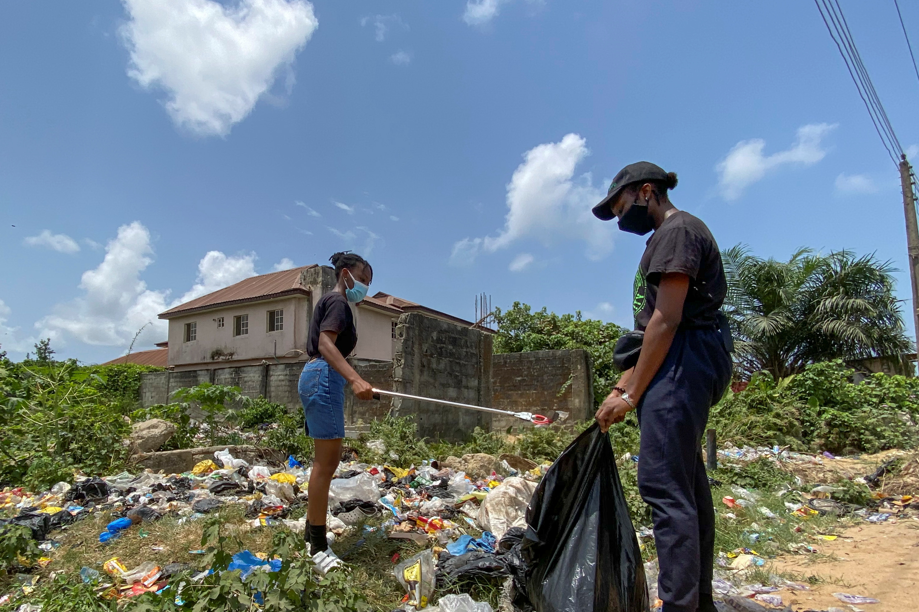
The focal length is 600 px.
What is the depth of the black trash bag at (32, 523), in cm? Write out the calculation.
Edges: (9, 523), (50, 523)
Physical size ~ 24.4 cm
Size in pixels = 50 - 9 = 41 px
Distance from the camera = focal length * physical size / size in pixels = 600 * 24.4 / 41 = 357.1 cm
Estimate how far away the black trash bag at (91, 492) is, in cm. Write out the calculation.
Edges: (65, 496), (109, 485)
Physical size ~ 33.0 cm
Size in pixels = sqrt((109 - 65)**2 + (496 - 485)**2) = 45 px
Distance from the camera = focal length * physical size / size in pixels = 600 * 33.0 / 45 = 440.0 cm
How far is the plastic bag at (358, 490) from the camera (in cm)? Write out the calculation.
Edges: (328, 497), (379, 489)
Physical size ~ 34.2 cm
Size in pixels = sqrt((379 - 328)**2 + (497 - 489)**2) = 52 px
Distance from the camera = focal length * physical size / size in pixels = 600 * 34.2 / 52 = 394.6 cm
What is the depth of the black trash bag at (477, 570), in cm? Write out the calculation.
Edges: (436, 571), (509, 570)
Physical size ~ 30.0 cm
Size in pixels = sqrt((509 - 436)**2 + (571 - 570)**2) = 73 px
Distance from the camera = focal length * physical size / size in pixels = 600 * 30.0 / 73 = 246.6 cm
